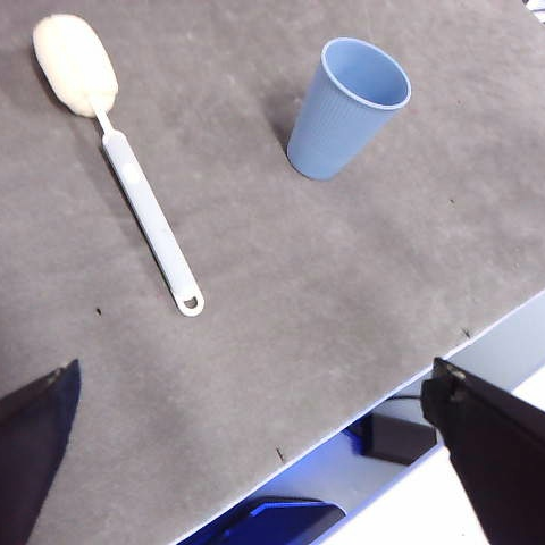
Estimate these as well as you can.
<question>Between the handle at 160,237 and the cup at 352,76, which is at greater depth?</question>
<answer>Probably the cup.</answer>
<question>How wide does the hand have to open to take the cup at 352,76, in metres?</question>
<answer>Something like 0.070 m.</answer>
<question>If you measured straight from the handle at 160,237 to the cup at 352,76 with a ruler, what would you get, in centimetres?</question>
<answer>Best guess: 23.5 cm.</answer>
